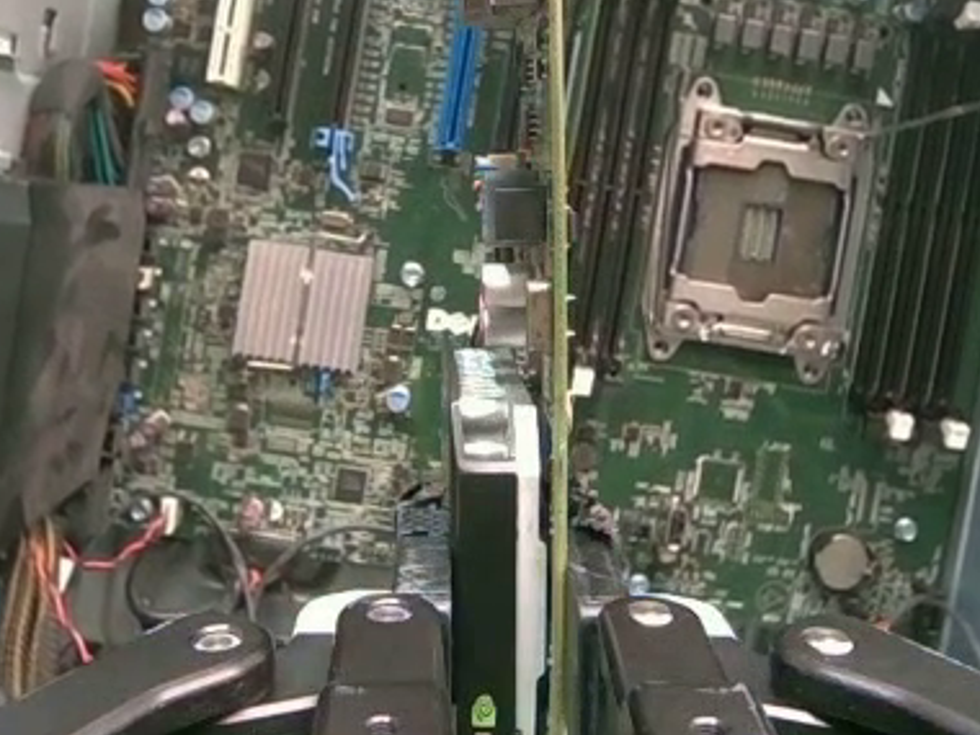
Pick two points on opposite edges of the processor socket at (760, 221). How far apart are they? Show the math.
Physical size ≈ 8.4 cm
Edge pixels: (740, 347), (778, 118)
Size in the image = sqrt((778 - 740)^2 + (347 - 118)^2) = 232 px
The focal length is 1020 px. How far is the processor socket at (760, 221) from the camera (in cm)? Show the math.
Distance from the camera = focal length * physical size / size in the image = 1020 * 8.4 / 232 = 36.9 cm
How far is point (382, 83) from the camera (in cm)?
36.4
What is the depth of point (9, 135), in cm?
28.4
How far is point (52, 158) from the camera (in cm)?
29.2
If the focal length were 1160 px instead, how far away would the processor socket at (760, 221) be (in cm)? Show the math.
Distance from the camera = focal length * physical size / size in the image = 1160 * 8.4 / 232 = 42.0 cm
